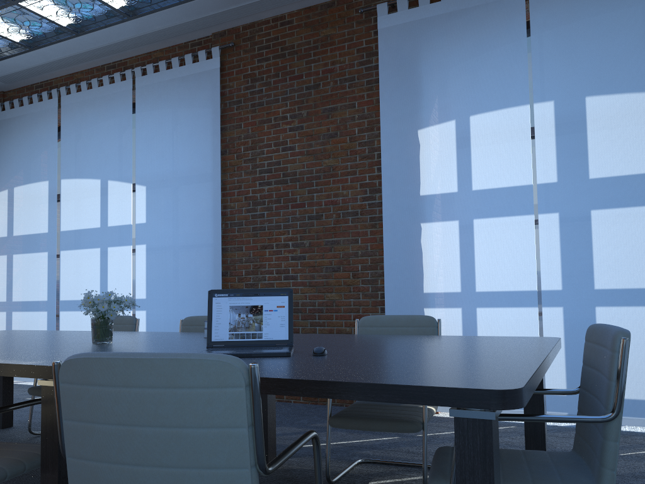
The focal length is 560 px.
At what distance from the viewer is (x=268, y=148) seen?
582cm

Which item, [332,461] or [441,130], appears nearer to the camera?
[332,461]

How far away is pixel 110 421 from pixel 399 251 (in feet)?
12.9

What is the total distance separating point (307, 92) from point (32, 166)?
13.3ft

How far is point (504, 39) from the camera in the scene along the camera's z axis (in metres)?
4.74

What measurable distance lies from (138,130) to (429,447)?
4.85 metres

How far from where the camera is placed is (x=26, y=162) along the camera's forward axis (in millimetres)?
7374

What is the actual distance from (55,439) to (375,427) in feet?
4.99

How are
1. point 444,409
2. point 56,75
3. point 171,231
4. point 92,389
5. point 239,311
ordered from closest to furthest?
point 92,389 → point 239,311 → point 444,409 → point 171,231 → point 56,75

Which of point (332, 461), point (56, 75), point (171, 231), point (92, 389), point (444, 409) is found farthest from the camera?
point (56, 75)

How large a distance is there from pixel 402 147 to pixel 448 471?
356 centimetres

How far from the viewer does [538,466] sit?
2080 mm

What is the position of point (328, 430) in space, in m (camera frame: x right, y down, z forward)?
(0.03, 0.92, 3.09)

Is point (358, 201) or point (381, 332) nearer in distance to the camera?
point (381, 332)

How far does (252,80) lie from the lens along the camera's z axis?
594cm

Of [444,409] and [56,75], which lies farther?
[56,75]

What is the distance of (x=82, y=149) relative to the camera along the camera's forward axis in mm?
6920

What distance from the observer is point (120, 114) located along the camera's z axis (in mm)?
6664

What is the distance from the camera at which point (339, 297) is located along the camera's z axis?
17.7 feet

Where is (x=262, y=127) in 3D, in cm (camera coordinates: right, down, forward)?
(-63, -144, 586)

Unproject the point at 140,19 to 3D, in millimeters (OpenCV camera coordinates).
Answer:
(-1912, -2577, 5872)

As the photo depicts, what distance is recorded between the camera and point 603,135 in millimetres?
4372

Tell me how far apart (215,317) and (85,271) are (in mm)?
4893
